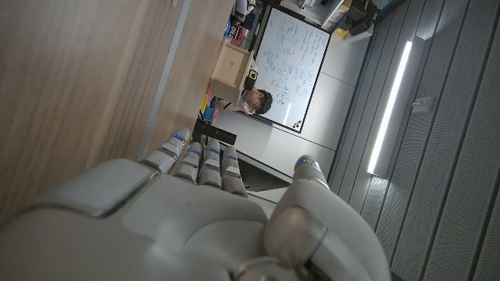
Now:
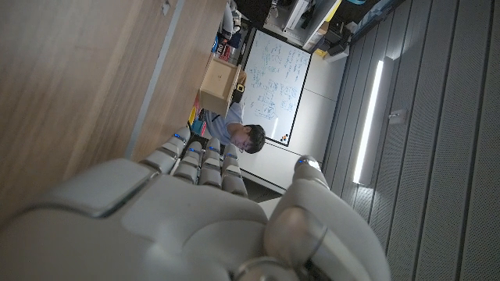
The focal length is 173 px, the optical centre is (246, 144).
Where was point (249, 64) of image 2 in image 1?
[263, 46]
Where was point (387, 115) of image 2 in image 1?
[411, 103]
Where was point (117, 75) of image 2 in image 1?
[128, 76]
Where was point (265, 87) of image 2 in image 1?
[279, 71]
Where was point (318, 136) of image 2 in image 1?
[333, 123]
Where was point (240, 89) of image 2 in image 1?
[252, 76]
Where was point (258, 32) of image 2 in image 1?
[273, 10]
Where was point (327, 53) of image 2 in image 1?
[349, 33]
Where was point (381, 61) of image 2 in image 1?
[410, 41]
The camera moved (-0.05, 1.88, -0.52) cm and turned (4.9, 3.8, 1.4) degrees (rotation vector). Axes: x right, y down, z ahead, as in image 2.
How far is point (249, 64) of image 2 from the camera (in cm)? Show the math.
Match in image 1: (263, 46)
Lens distortion: small, but non-square pixels can throw off triangulation
Depth by eye ≈ 211.4 cm
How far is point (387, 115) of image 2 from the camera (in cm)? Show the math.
Match in image 1: (411, 103)
Lens distortion: small
Without the rotation = (411, 103) rotated by (-4.9, -3.8, -1.4) degrees = (387, 117)
Shift in y = 117 - 115 = 2 px, too small to triangulate
Depth by eye ≈ 166.9 cm
